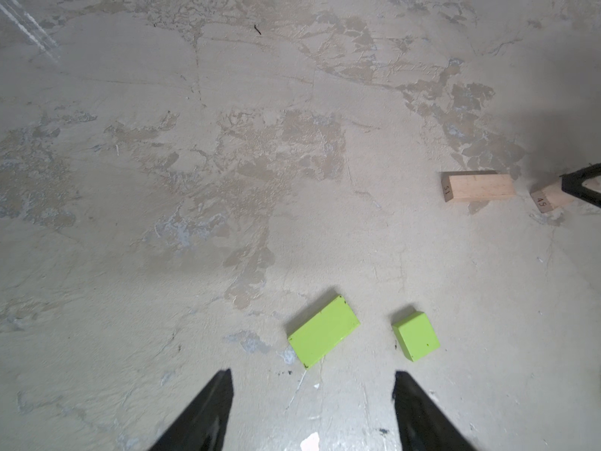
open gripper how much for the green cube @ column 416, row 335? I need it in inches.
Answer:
approx. 1.3 in
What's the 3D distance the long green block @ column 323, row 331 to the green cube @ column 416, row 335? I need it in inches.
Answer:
approx. 3.4 in
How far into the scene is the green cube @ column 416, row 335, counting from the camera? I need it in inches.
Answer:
approx. 9.0 in
